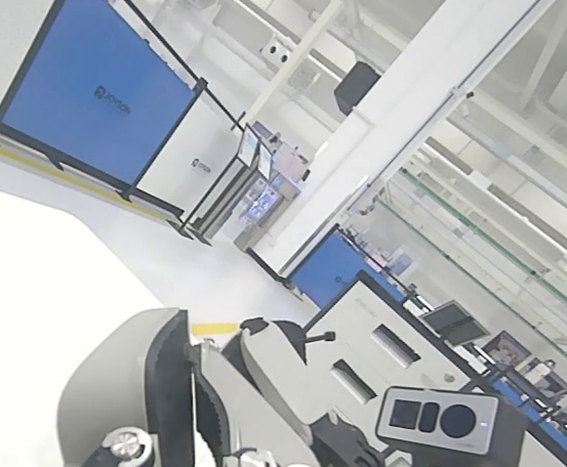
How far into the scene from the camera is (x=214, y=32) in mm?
5262

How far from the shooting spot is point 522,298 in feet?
17.433

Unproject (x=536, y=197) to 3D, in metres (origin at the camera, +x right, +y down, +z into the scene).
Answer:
(2.422, -0.293, 5.338)

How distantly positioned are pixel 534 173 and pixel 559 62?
1.038 metres

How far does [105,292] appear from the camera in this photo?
54.9 centimetres

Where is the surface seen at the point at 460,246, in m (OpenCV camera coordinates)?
(1.794, 0.179, 5.392)

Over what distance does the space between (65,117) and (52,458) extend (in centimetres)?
268.1

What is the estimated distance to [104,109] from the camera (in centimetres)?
279.0

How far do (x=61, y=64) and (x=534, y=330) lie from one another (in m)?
4.917

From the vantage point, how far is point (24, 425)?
27.4cm

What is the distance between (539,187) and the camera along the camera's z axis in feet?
16.930

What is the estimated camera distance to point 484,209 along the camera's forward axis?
5.417 metres

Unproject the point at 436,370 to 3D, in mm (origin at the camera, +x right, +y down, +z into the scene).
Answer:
(288, 261, 929)

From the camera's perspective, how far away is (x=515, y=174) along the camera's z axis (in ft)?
17.566

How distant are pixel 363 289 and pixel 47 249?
2.066ft

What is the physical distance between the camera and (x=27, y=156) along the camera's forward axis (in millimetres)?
2616

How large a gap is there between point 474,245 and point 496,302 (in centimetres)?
63.8
